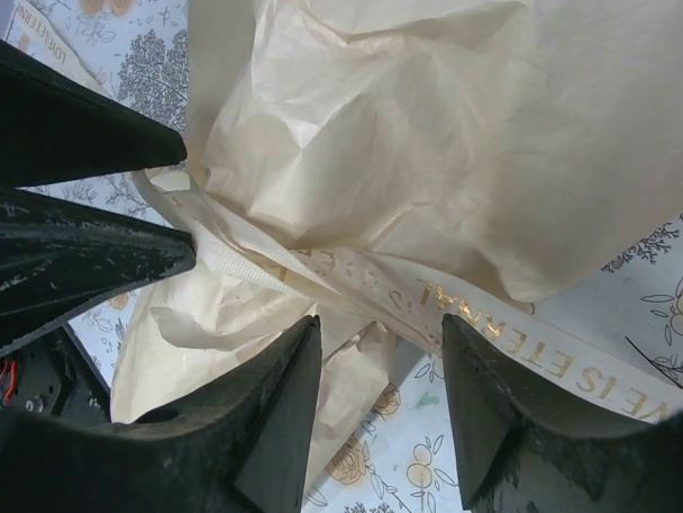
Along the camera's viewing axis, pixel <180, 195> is 17.7 cm out.
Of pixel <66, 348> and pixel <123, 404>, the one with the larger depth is pixel <66, 348>.
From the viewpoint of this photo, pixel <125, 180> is 36.6 cm away.
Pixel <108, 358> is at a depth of 36.5 cm.
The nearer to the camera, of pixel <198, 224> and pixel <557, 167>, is pixel <557, 167>.
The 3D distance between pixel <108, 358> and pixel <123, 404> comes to 16.5 cm.
